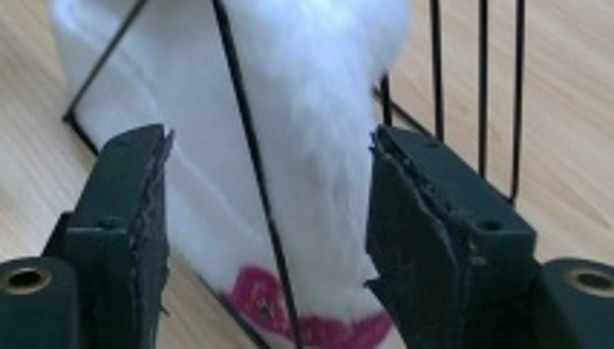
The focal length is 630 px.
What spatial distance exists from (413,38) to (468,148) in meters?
0.087

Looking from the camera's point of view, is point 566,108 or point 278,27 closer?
point 278,27

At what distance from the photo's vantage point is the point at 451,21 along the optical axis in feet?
1.413

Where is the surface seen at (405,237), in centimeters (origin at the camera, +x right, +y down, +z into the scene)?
(1.4, 0.9, 9.4)

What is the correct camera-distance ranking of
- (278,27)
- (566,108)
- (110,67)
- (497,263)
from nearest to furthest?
(497,263)
(278,27)
(110,67)
(566,108)

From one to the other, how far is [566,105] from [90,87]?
0.944 feet

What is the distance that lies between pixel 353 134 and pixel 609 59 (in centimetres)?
31.3

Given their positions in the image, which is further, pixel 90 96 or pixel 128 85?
pixel 90 96

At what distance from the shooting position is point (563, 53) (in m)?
0.436

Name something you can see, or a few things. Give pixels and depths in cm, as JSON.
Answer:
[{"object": "sock", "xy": [255, 7], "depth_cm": 18.1}]

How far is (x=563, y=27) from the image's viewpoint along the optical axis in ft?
1.480

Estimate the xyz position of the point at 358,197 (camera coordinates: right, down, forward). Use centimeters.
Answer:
(1.6, 0.7, 20.6)

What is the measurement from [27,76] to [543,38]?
334 millimetres

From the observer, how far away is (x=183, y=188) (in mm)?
267

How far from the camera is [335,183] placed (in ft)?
0.659

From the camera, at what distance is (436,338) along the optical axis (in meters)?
0.084

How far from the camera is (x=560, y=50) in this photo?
17.19 inches

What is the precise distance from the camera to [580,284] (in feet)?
0.243
